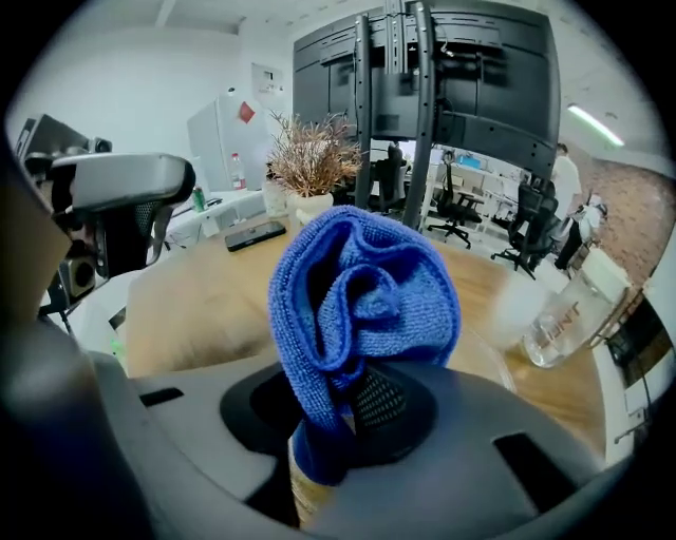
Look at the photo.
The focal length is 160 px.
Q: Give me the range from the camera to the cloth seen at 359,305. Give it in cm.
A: ~7.6 cm
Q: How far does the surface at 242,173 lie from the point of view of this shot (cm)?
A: ~69.8 cm
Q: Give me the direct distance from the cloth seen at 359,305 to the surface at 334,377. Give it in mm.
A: ~40 mm
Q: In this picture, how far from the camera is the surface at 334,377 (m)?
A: ~0.072 m
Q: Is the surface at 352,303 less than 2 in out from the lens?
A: No
